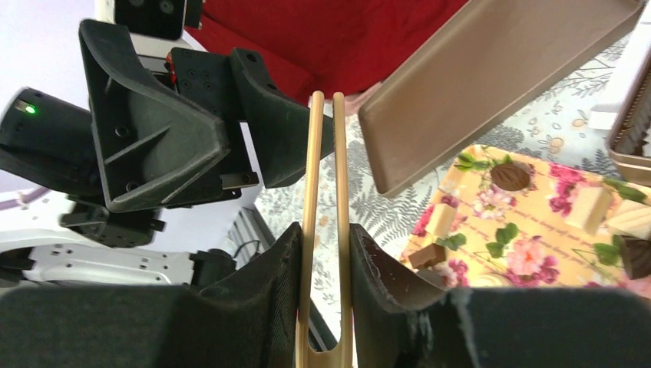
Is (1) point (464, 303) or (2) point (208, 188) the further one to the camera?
(2) point (208, 188)

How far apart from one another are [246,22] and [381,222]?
365mm

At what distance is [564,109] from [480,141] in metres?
0.084

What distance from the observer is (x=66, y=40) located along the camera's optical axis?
58.1 cm

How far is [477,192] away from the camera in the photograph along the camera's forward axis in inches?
13.77

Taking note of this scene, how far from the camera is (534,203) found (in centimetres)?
30.0

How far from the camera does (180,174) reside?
0.445 ft

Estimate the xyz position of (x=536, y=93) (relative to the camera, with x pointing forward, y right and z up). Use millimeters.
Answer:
(338, 213, 97)

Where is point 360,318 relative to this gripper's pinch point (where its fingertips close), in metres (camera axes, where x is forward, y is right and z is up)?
(-0.055, 0.010, -0.019)

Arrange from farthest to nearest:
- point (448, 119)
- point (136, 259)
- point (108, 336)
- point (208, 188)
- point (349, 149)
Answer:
point (349, 149) > point (136, 259) > point (448, 119) > point (208, 188) > point (108, 336)

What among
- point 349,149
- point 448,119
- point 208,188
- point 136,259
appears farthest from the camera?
point 349,149

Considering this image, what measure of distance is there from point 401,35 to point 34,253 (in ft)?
1.989

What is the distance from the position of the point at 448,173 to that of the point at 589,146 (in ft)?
0.422

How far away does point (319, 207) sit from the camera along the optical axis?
22.78 inches

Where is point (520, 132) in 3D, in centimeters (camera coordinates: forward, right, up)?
(34.3, 20.0, 5.8)

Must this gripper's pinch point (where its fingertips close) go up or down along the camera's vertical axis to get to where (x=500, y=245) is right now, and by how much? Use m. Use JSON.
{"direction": "down", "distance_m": 0.036}

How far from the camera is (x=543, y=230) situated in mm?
286

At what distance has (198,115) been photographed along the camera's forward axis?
12.3 centimetres

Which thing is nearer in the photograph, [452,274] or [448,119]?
[452,274]

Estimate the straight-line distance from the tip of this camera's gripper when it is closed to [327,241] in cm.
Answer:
38.3

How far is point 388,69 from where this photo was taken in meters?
0.541

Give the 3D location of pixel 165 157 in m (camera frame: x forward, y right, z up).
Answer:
(0.146, -0.072, 0.013)

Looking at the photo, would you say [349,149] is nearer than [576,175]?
No

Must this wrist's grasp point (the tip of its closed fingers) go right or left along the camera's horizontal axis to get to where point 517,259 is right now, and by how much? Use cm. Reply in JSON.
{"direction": "right", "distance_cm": 16.8}

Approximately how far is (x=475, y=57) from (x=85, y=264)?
58.0 cm

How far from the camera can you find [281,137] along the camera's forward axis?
0.627 feet

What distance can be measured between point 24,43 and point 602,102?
81.8cm
